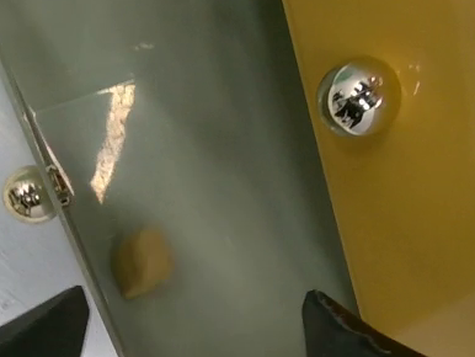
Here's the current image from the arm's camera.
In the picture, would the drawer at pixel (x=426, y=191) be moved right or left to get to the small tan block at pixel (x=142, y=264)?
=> left
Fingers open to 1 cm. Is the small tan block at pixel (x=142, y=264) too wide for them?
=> Yep.
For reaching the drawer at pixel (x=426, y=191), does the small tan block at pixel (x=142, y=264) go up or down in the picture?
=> up
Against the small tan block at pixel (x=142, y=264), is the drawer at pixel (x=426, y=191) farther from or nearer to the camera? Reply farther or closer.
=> closer
